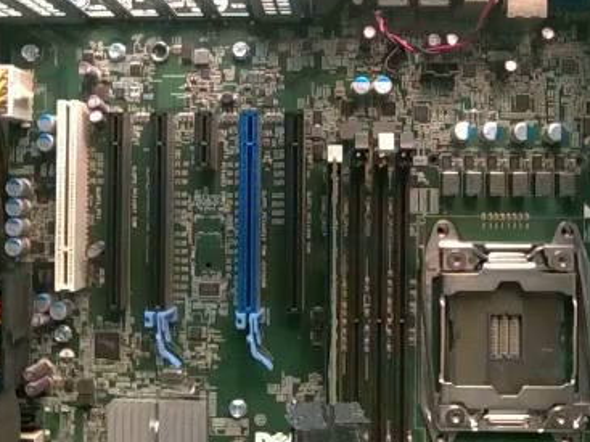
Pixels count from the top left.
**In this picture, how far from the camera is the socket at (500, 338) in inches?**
around 11.4 in

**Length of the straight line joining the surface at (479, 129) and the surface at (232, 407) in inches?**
around 6.7 in

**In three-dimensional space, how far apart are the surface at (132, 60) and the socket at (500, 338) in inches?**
around 8.4 in

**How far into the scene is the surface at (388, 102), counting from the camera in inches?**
around 11.4 in

